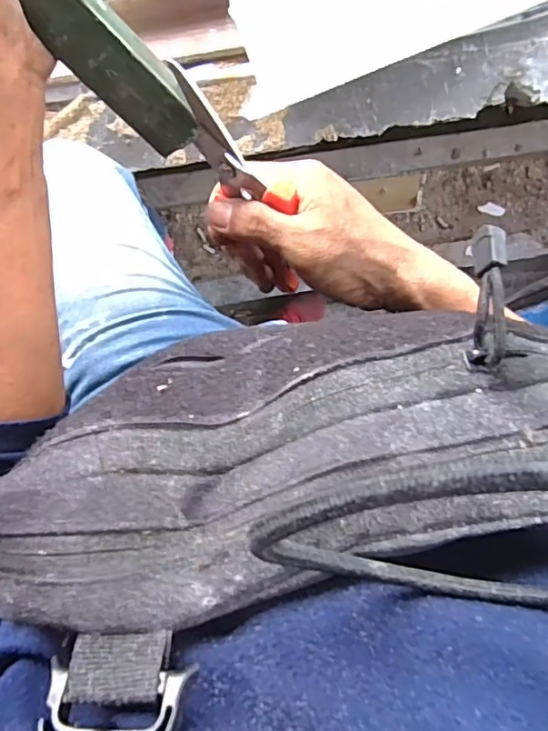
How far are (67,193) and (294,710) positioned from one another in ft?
1.82

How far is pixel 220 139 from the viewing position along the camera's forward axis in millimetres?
282

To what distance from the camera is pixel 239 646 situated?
0.570ft

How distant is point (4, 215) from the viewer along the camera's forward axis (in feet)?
0.86

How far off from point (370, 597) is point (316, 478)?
0.04 meters

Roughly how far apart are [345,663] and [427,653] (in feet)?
0.08

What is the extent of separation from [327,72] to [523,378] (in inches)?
26.51

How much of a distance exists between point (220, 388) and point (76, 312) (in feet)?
1.24

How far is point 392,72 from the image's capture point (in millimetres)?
804

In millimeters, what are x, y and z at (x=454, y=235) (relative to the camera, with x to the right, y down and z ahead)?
(434, -318, 1326)

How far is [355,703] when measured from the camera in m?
0.17

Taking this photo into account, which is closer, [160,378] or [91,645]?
[91,645]

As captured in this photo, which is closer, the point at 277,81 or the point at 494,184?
the point at 277,81

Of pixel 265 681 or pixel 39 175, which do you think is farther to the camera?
pixel 39 175

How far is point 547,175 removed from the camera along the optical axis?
4.597ft

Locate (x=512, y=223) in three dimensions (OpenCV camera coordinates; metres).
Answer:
(0.585, -0.354, 1.354)

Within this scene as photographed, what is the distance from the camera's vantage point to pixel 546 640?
17.8 centimetres

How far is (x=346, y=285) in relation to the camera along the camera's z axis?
308 millimetres

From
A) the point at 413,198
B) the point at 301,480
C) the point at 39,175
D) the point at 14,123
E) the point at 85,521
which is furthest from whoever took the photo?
the point at 413,198

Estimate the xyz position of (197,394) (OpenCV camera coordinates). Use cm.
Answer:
(-2.7, 0.9, 20.0)

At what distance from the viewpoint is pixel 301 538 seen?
178mm

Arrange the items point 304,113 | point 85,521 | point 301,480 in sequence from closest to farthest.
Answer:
1. point 85,521
2. point 301,480
3. point 304,113
